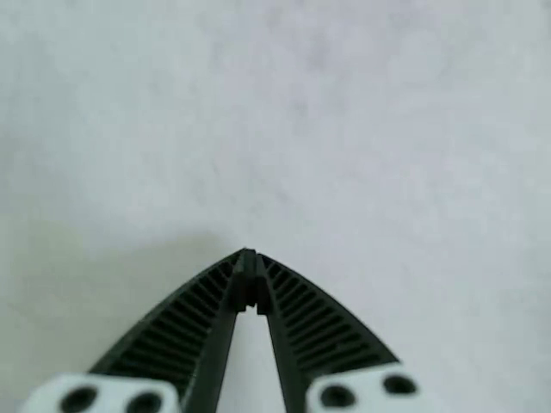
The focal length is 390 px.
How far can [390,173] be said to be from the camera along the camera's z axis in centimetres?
15.0

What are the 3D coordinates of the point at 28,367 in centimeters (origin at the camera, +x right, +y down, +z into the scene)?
(-8.7, 5.7, 13.6)

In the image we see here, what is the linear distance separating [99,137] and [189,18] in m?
0.060

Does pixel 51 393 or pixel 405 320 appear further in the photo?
pixel 405 320

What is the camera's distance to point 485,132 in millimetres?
154

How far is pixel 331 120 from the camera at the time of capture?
0.501ft

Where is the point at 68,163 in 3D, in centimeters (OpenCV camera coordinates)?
(-7.9, -1.6, 14.8)

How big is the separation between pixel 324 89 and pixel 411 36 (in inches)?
1.70

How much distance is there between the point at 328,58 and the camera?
0.514ft

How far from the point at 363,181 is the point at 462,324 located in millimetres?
64

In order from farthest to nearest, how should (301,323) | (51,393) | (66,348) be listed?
(66,348), (301,323), (51,393)

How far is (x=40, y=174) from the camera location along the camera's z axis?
0.482ft

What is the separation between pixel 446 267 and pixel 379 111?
0.213ft

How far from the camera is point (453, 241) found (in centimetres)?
14.7

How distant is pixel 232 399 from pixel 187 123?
104mm

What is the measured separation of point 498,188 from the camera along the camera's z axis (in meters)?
0.151

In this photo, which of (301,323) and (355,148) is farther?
(355,148)

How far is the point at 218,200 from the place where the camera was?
0.482 ft

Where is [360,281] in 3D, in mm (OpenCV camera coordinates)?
(31, 28, 144)

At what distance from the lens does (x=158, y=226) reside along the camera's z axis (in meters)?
0.145

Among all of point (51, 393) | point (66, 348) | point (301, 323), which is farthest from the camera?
point (66, 348)
